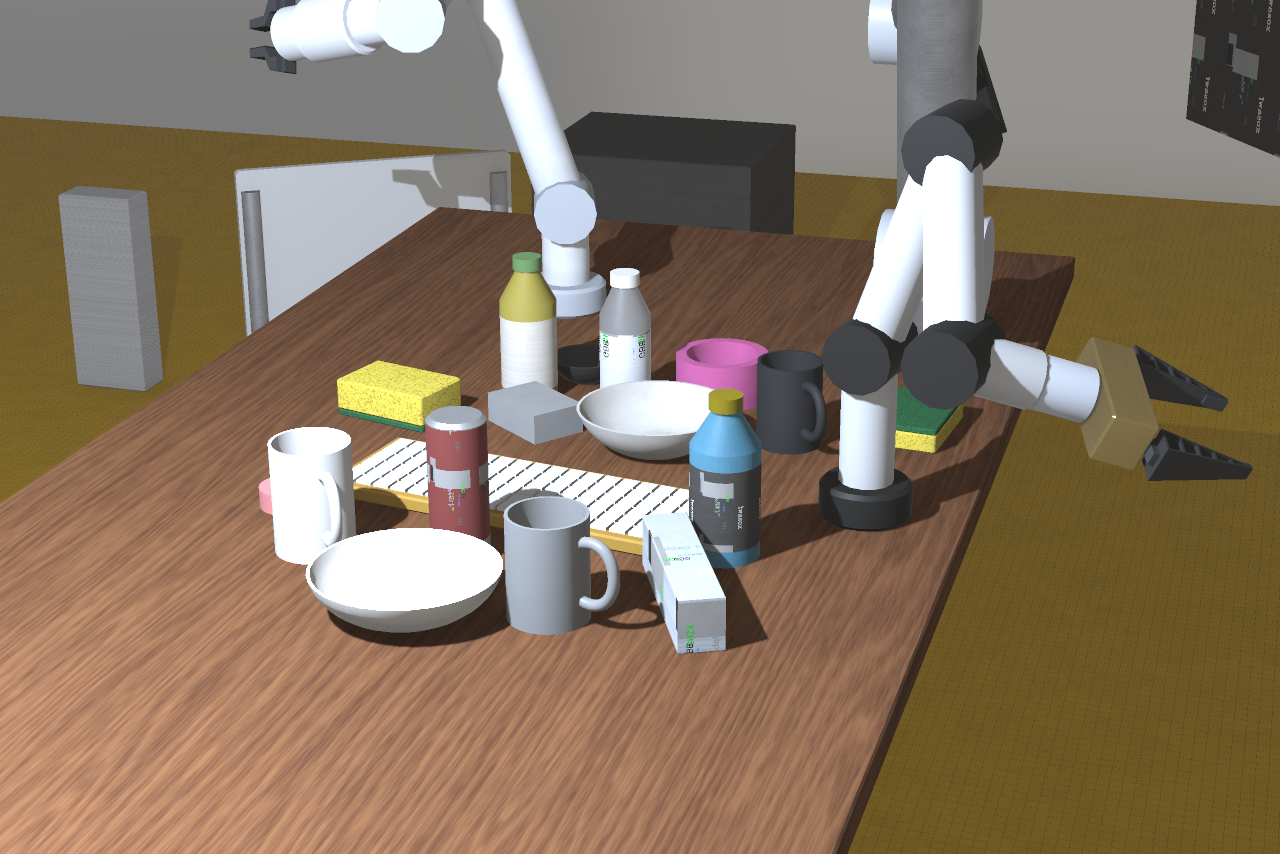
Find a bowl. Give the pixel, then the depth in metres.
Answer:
(404, 578), 1.832 metres

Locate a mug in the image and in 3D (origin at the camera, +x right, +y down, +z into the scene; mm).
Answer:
(790, 402), at (148, -24, 2095)

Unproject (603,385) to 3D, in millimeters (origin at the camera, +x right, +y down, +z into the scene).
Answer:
(-38, -43, 2219)

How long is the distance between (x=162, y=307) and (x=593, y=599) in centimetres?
380.2

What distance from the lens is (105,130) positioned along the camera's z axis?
7.15 metres

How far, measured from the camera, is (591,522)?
1.92 m

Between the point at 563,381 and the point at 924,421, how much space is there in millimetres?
414

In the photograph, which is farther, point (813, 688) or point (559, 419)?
point (559, 419)

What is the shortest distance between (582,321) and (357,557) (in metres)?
0.74

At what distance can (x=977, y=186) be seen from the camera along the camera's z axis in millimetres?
1781

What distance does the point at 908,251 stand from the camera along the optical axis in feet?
6.05

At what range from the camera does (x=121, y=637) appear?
1746mm

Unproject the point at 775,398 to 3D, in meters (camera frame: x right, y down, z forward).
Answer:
(0.133, -0.028, 2.098)

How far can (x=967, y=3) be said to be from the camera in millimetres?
2170

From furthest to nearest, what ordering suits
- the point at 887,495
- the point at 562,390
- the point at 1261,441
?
the point at 1261,441, the point at 562,390, the point at 887,495

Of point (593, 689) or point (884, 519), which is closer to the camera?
point (593, 689)

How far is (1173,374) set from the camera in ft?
5.91

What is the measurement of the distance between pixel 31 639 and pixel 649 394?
706 mm

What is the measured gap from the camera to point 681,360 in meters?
2.23
